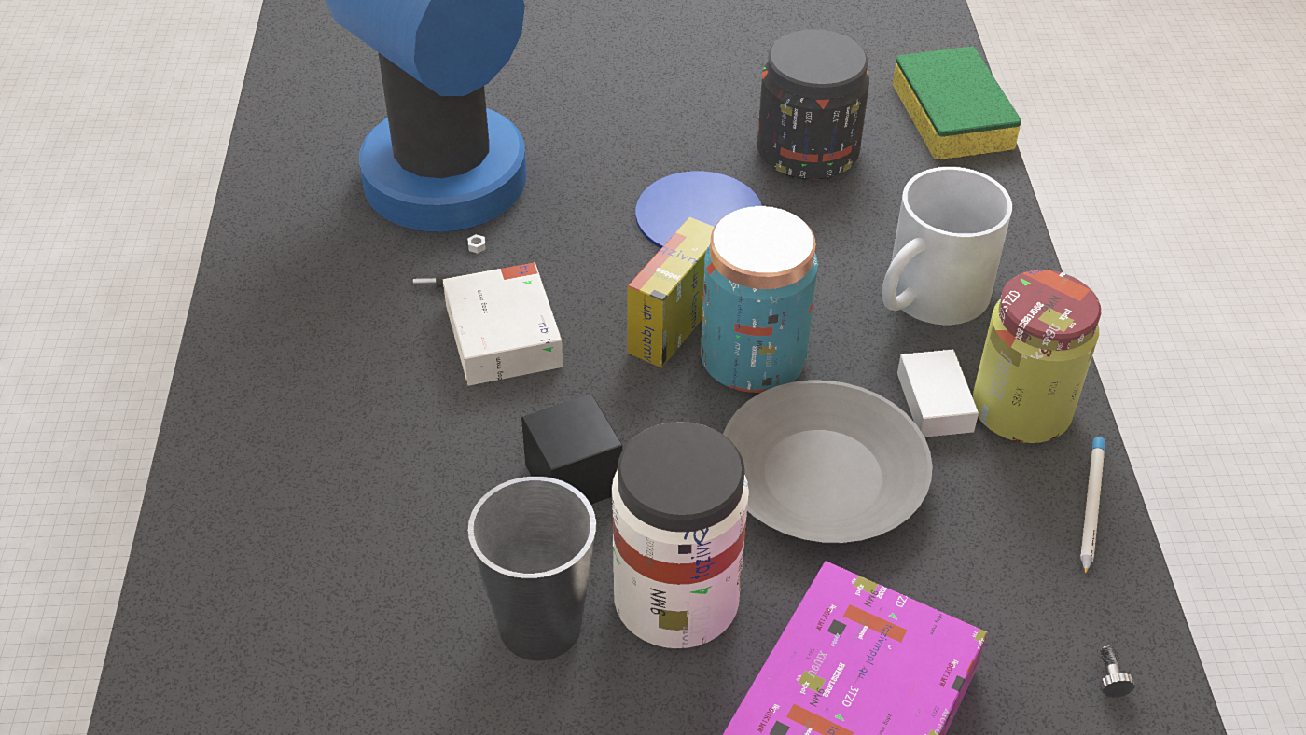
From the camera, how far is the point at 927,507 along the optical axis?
97.8 cm

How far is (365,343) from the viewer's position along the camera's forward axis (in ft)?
3.537

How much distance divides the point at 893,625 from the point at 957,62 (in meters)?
0.596

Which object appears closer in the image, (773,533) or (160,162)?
(773,533)

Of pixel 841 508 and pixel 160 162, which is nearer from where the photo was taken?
pixel 841 508

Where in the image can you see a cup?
(534, 544)

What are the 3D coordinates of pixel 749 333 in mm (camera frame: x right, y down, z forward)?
(65, -23, 999)

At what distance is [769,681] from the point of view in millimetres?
837

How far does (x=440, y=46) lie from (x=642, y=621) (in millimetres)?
436

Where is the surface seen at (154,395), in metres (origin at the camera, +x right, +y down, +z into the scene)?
(-0.634, 0.035, 1.881)

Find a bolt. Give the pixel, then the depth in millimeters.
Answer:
(1115, 677), 868 millimeters

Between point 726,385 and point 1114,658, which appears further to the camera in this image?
point 726,385

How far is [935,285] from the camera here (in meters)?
1.072

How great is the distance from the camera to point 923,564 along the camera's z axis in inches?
37.23

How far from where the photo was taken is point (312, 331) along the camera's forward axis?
1.086 m

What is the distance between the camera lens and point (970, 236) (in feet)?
3.394

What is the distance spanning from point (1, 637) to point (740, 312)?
1061 millimetres

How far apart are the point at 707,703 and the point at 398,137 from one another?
514mm

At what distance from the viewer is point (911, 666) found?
33.27 inches
